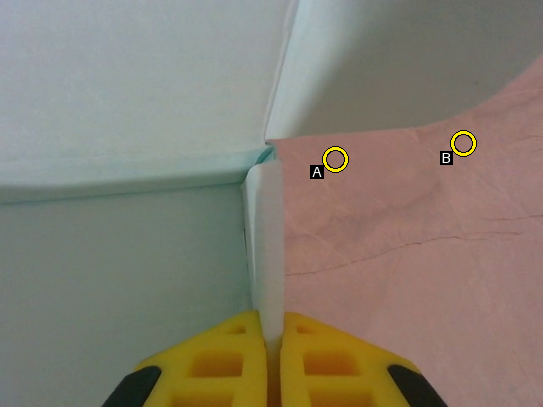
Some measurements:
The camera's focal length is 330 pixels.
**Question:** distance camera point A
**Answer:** 12.7 cm.

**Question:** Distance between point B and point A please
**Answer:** 6.1 cm.

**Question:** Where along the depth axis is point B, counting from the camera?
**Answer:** 14.2 cm.

